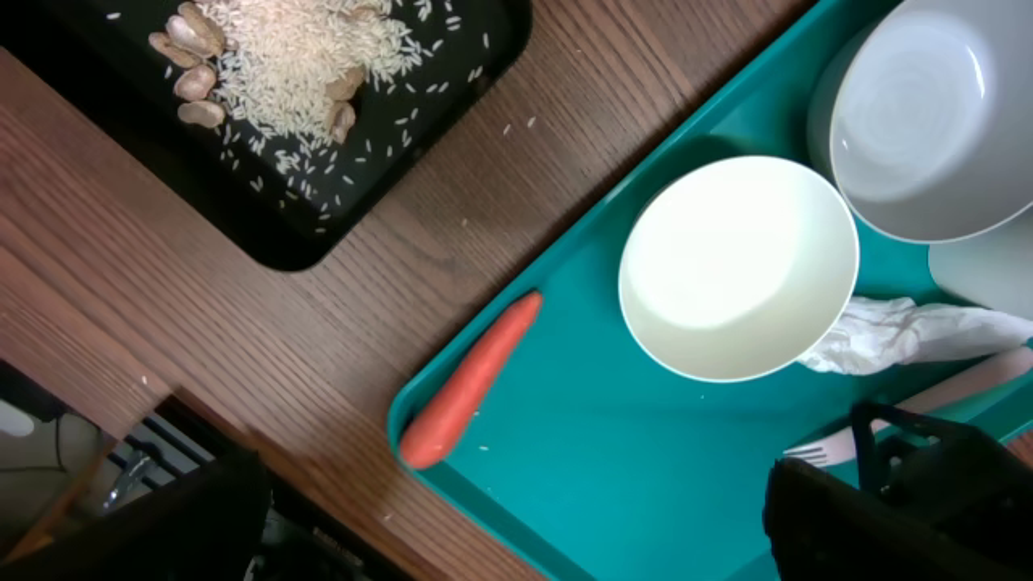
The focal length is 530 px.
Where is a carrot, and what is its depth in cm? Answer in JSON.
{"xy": [436, 430], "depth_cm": 31.6}
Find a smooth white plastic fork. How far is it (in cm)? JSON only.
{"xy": [830, 451], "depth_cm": 34.9}
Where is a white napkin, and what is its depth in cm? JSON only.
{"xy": [888, 333], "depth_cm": 30.7}
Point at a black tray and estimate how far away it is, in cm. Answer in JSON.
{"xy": [87, 50], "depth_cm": 26.5}
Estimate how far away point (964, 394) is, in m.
0.321
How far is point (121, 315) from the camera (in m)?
0.323
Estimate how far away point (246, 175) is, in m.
0.290
